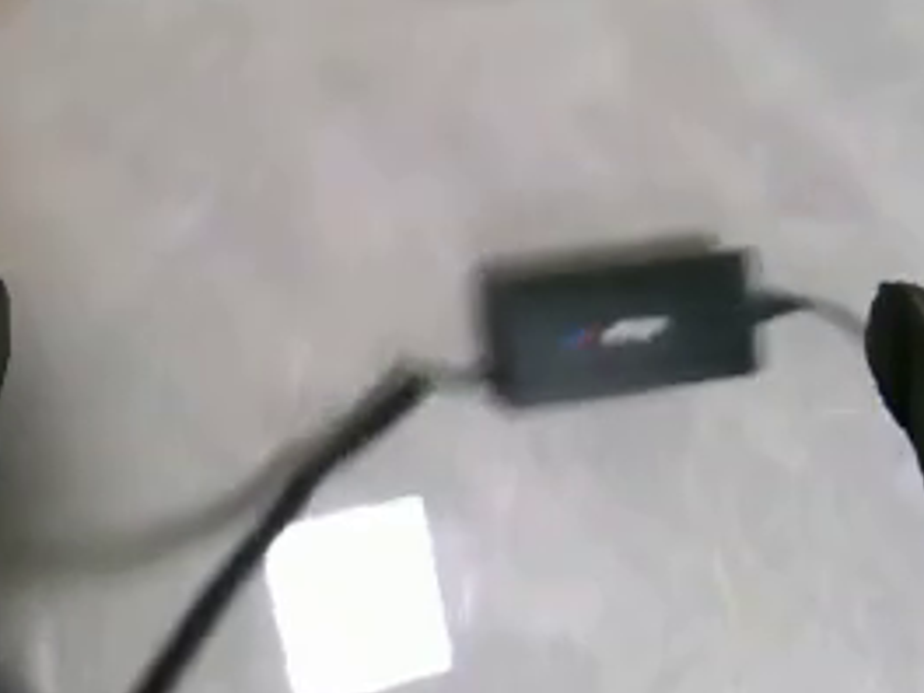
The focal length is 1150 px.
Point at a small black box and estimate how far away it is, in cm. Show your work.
Location: (614, 323)
Opposite edges: (483, 340), (747, 307)
Span in pixels = sqrt((747 - 483)**2 + (340 - 307)**2) = 266 px
Actual span ~ 21.1 cm
Depth = focal length * actual span / span in pixels = 1150 * 21.1 / 266 = 91.2 cm
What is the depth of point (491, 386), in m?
0.86
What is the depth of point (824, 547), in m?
0.92
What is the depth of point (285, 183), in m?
0.83
